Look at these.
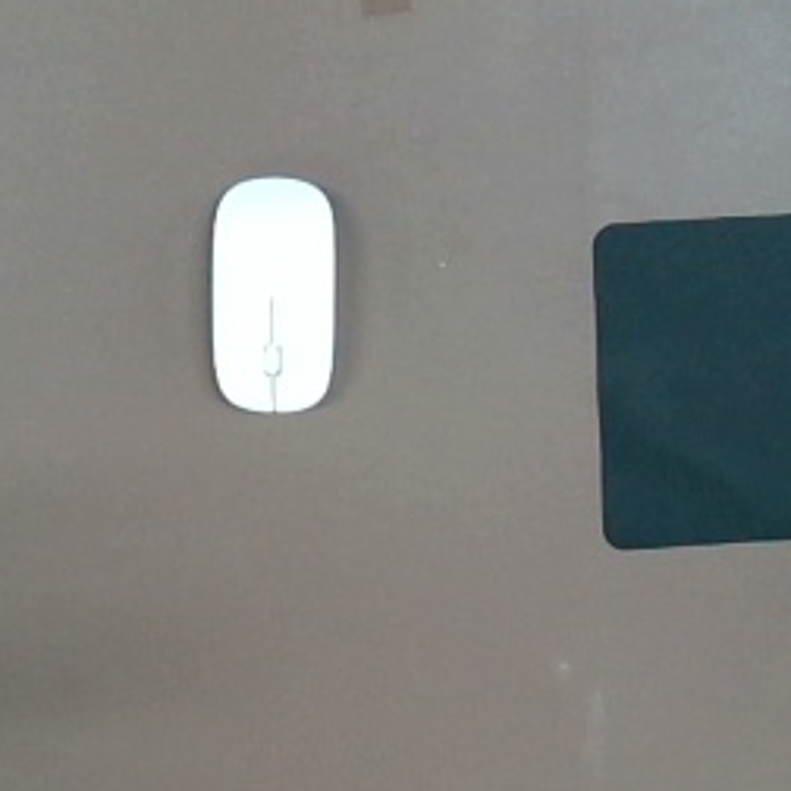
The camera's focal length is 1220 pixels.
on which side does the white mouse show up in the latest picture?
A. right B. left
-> B
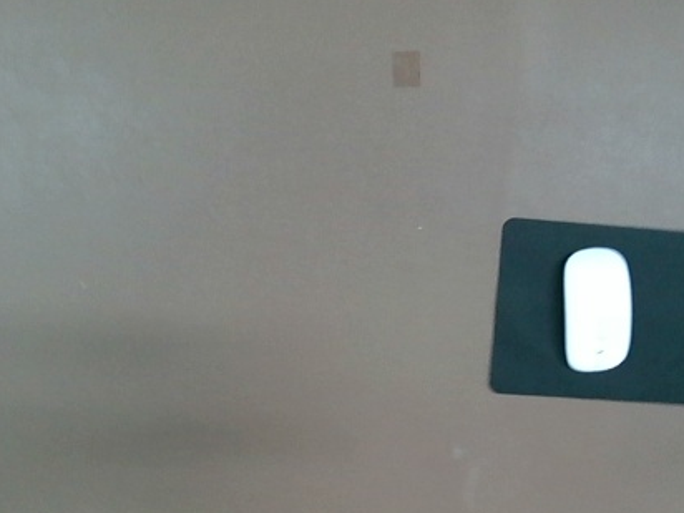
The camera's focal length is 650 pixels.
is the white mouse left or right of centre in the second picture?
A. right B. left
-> A
